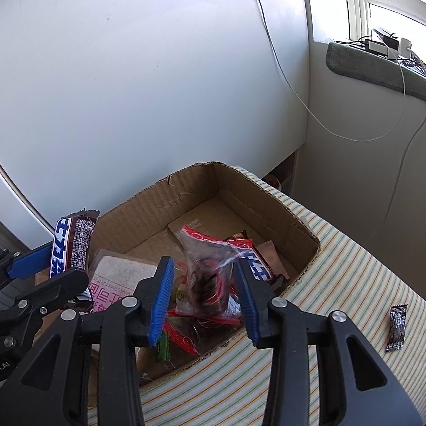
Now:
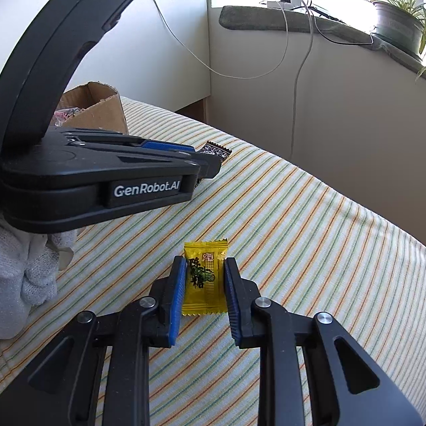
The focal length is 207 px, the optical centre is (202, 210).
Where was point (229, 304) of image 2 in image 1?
on the gripper
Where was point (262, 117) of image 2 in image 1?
[361, 181]
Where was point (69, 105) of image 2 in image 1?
[179, 190]
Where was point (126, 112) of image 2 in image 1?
hidden
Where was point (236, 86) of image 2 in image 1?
[338, 141]
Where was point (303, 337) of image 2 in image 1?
on the gripper
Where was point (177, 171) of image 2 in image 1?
moved
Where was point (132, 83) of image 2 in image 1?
[240, 139]
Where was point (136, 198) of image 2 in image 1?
moved
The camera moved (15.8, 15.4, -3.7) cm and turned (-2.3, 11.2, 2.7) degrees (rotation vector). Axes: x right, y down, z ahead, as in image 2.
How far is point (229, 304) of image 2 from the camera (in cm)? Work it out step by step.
In image 1: it moves with the camera, so can't triangulate
Estimated depth: about 8.8 cm
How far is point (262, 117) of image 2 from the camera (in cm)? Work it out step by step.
In image 1: (361, 181)
Lens distortion: too large to triangulate
Estimated depth: about 53.9 cm
